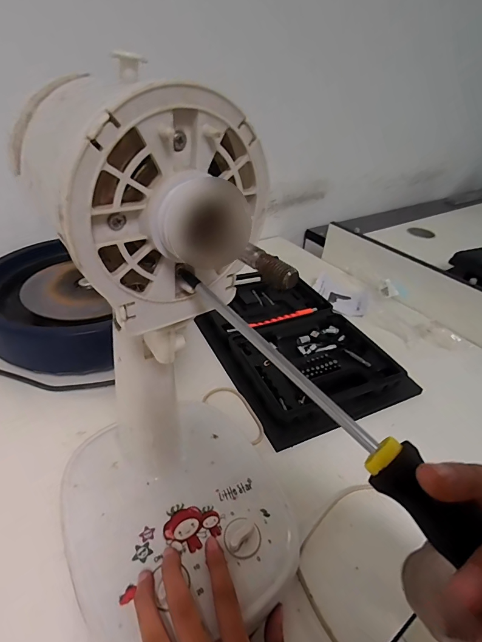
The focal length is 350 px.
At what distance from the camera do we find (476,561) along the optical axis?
11.2 centimetres

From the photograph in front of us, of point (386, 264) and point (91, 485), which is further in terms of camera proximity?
point (386, 264)

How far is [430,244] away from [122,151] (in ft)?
3.57

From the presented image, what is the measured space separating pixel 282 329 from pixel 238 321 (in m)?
0.40

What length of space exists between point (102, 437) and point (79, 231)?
0.28 meters

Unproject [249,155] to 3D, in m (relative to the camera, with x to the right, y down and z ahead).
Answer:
(0.004, -0.080, 0.171)

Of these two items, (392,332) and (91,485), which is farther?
(392,332)

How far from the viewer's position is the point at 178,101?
0.450ft

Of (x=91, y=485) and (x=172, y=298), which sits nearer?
(x=172, y=298)

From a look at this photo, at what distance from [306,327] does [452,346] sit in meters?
0.26

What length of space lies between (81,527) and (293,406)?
25.7 cm

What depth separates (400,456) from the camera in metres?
0.14

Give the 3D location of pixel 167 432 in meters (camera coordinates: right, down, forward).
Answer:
(-0.067, 0.101, 0.322)

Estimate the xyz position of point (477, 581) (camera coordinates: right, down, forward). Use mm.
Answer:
(73, 80, 109)

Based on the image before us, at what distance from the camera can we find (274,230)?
932 mm

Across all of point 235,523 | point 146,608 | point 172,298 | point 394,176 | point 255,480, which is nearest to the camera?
point 172,298

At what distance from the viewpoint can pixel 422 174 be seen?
1.21 metres

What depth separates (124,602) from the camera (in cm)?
25.9

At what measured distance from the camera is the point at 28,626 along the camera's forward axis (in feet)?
0.91

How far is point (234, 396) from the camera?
47.9 centimetres

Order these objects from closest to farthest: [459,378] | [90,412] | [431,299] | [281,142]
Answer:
[90,412] < [459,378] < [431,299] < [281,142]

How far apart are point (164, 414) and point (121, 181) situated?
218 mm

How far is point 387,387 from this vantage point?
19.04 inches
